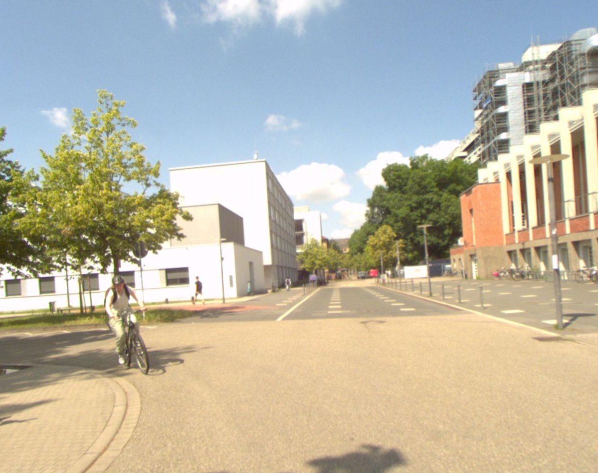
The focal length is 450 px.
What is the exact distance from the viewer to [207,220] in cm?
3928

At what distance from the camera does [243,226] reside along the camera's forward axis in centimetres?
4875

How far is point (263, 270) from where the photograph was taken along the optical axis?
4980 centimetres

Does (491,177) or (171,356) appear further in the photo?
(491,177)

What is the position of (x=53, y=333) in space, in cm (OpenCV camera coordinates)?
(-890, 351, 1579)

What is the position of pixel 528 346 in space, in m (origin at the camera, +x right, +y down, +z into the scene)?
(4.45, 2.16, 8.84)

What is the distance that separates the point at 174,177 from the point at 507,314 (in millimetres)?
49759

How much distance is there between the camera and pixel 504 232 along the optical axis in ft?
141

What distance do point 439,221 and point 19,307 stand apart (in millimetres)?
56834

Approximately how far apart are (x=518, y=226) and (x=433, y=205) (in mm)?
32226

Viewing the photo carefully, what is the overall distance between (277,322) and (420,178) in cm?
6140

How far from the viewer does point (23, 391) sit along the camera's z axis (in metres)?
7.12

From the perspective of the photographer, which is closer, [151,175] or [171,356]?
[171,356]

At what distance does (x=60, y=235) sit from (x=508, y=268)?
127 ft

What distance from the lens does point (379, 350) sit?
9045mm

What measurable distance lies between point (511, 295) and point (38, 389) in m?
19.2

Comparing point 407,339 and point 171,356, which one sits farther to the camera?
point 407,339

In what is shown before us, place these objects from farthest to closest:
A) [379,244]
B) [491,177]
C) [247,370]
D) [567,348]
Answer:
[379,244]
[491,177]
[567,348]
[247,370]

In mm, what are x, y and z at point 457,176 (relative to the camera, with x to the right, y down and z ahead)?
(25227, -9372, 75277)

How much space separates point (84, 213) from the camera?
48.4 feet

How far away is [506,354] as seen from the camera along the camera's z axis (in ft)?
26.7

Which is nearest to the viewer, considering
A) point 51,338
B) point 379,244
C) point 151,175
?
point 51,338

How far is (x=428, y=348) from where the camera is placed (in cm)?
904
